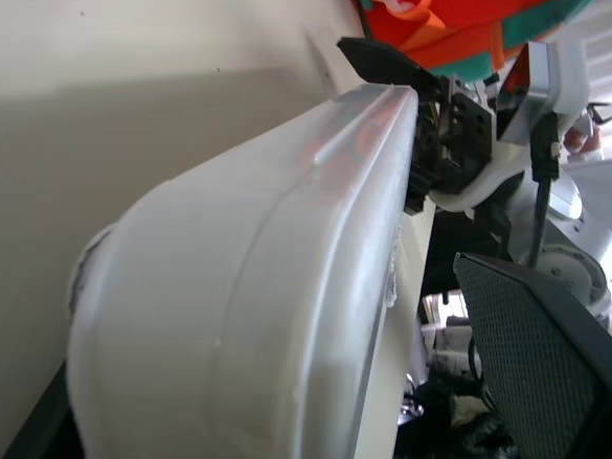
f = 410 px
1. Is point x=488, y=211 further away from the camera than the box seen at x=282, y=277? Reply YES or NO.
YES
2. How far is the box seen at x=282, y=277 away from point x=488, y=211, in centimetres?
21.2 centimetres
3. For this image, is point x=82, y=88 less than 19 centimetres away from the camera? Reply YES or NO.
YES
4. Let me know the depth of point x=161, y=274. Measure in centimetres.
6.3 centimetres
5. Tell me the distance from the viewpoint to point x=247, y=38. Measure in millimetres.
183 millimetres
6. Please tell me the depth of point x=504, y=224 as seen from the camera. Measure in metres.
0.238 metres
